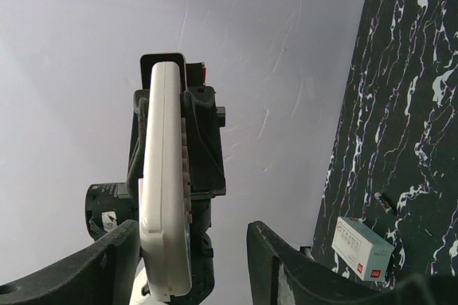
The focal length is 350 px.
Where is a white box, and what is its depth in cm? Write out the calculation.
Pixel: (364, 250)
Opposite edges: (348, 265), (373, 232)
Size in the image = √((373 − 348)² + (265 − 232)²) = 41 px
Actual size ≈ 6.1 cm
Depth = focal length × actual size ÷ size in the image = 350 × 6.1 ÷ 41 = 52.1 cm
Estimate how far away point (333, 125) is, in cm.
70.3
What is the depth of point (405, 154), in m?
0.466
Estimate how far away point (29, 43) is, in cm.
63.0
